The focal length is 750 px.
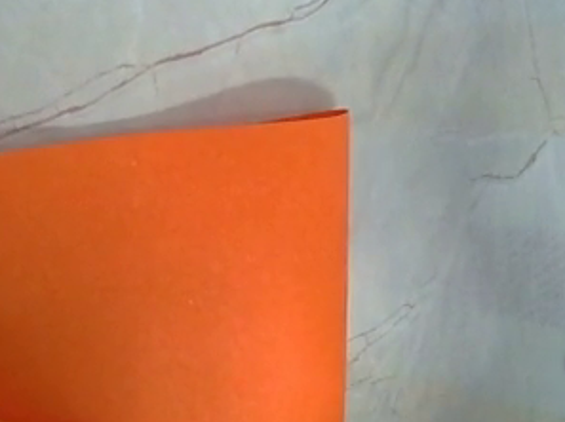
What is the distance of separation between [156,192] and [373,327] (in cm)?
5.6

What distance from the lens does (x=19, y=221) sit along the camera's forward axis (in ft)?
0.23

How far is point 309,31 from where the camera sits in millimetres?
102

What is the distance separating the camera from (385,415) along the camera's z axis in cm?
13.2

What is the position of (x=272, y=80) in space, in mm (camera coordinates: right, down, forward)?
(-2, -16, 98)

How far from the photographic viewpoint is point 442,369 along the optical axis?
146 mm

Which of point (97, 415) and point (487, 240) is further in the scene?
point (487, 240)

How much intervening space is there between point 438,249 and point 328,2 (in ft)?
0.17

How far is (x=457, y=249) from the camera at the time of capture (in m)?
0.14

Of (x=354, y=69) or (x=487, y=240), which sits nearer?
(x=354, y=69)

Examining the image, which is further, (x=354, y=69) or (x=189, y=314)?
(x=354, y=69)

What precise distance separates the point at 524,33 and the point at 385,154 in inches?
1.86

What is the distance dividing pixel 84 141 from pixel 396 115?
0.194 feet

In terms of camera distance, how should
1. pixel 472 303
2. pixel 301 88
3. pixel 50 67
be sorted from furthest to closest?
pixel 472 303, pixel 301 88, pixel 50 67

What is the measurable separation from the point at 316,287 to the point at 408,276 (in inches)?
1.23

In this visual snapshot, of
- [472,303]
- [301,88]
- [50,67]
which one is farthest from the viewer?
[472,303]

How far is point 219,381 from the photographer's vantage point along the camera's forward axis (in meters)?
0.09

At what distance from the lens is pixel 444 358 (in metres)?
0.15

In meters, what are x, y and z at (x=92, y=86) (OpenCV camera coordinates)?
(-0.019, -0.013, 0.077)

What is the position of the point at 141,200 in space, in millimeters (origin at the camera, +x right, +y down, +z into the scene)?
(-15, -1, 80)

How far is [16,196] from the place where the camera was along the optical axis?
2.70 inches

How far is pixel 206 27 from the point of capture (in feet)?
0.29

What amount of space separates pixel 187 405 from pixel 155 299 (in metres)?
0.01
